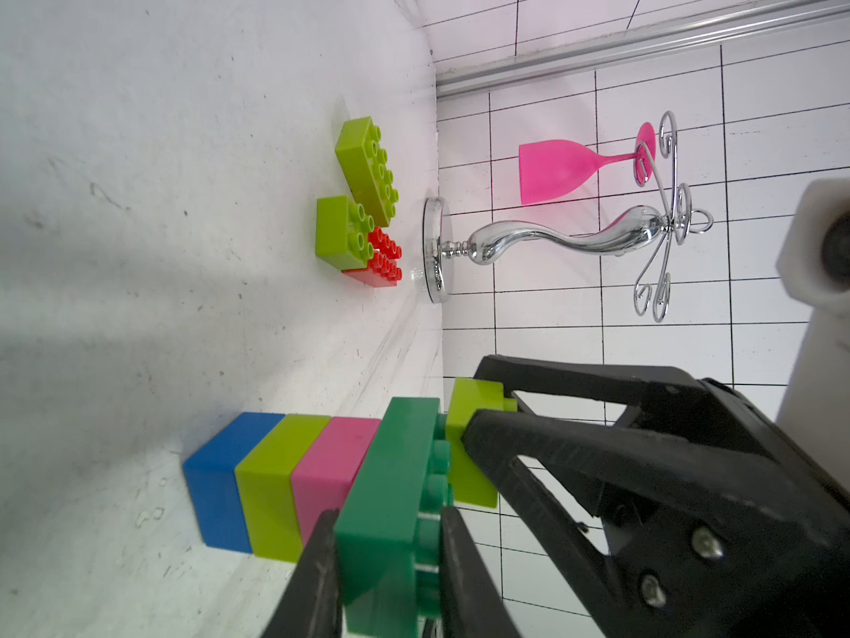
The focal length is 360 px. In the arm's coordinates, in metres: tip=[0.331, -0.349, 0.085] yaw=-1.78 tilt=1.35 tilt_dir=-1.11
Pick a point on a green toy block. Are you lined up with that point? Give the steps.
Green toy block: at (269, 463)
Spot straight below the gripper: (264, 510)
Offset right in the image ≈ 0.003 m
Offset up in the image ≈ 0.012 m
Image right, in the arm's axes = (cos(yaw), sin(yaw)) = (cos(-1.78), sin(-1.78)) = (-0.208, -0.978)
Image up, in the arm's axes = (-sin(yaw), cos(yaw)) = (0.978, -0.208)
Move = offset right × image right + offset up × image up = 0.003 × (-0.208, -0.978) + 0.012 × (0.978, -0.208) = (0.011, -0.005) m
New position = tip + move = (0.331, -0.349) + (0.011, -0.005) = (0.342, -0.354) m
Distance to move = √(0.011² + (-0.005)²) = 0.012 m
Lined up (within 0.02 m)? 0.012 < 0.02, so yes
